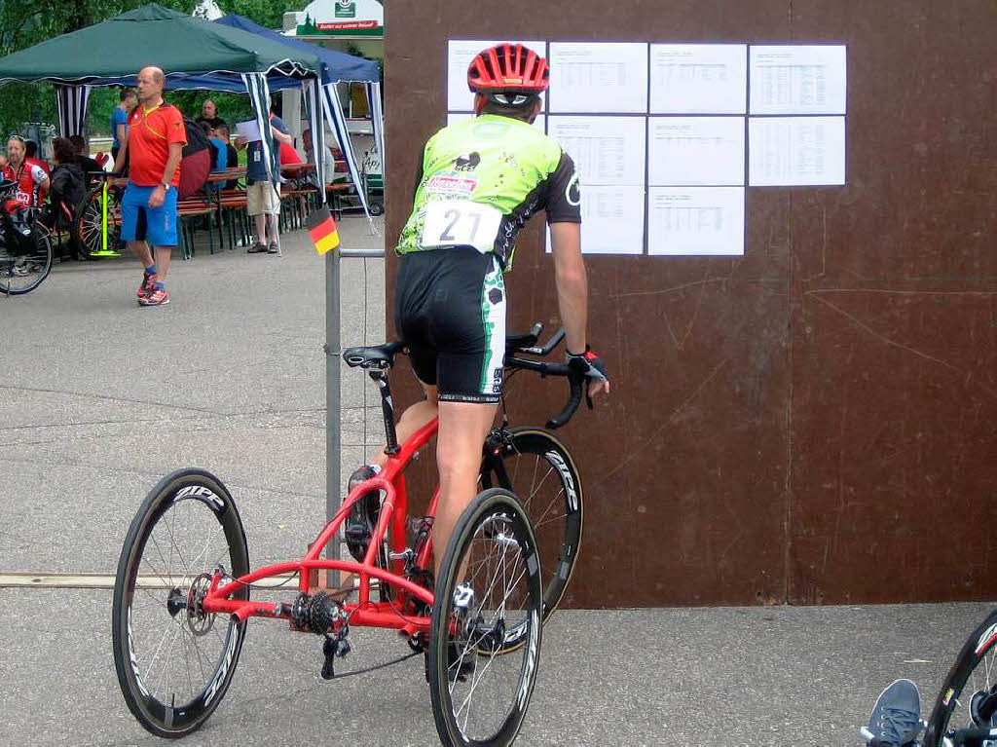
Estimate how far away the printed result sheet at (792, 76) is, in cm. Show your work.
Endpoints: (749, 79), (846, 79)
Real size ≈ 35.4 cm
Size in pixels = 846 − 749 = 97 px
Focal length ≈ 1360 px
Depth = focal length × real size ÷ size in pixels = 1360 × 35.4 ÷ 97 = 496.3 cm
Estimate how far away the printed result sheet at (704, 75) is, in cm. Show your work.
Endpoints: (649, 79), (746, 79)
Real size ≈ 35.2 cm
Size in pixels = 746 − 649 = 97 px
Depth = focal length × real size ÷ size in pixels = 1360 × 35.2 ÷ 97 = 493.5 cm
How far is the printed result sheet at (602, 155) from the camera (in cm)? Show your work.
Endpoints: (547, 132), (646, 132)
Real size ≈ 36.0 cm
Size in pixels = 646 − 547 = 99 px
Depth = focal length × real size ÷ size in pixels = 1360 × 36.0 ÷ 99 = 494.5 cm
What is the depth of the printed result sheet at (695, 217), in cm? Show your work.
Endpoints: (647, 220), (744, 220)
Real size ≈ 35.7 cm
Size in pixels = 744 − 647 = 97 px
Depth = focal length × real size ÷ size in pixels = 1360 × 35.7 ÷ 97 = 500.5 cm
